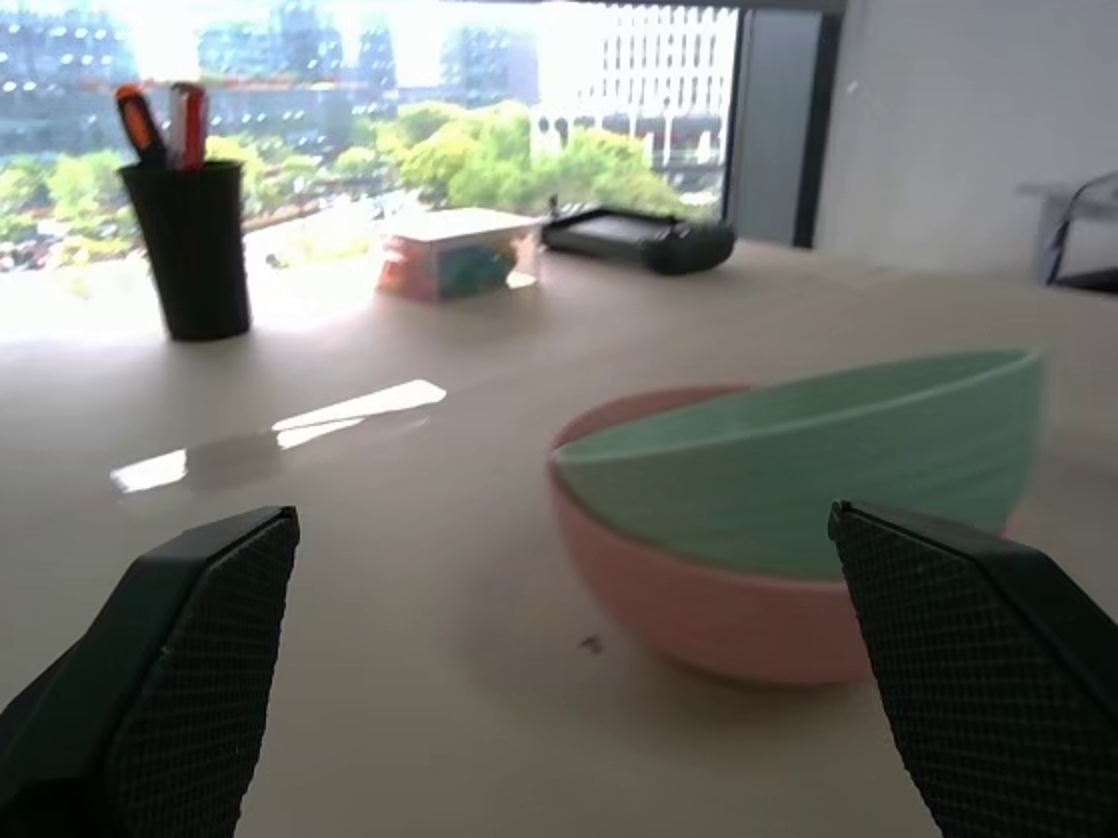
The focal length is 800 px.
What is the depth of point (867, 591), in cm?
9.6
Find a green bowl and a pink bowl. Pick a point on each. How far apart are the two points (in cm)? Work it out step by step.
Green bowl: at (727, 483), depth ≈ 18.9 cm
Pink bowl: at (749, 613), depth ≈ 19.6 cm
Difference in the image plane ≈ 3.3 cm
Depth difference = 19.6 − 18.9 = 0.7 cm
Straight-line distance = √(difference in the image plane² + depth difference²) = √(3.3² + 0.7²) = 3.4 cm
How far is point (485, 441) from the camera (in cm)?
39.5
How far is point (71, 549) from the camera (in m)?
0.313
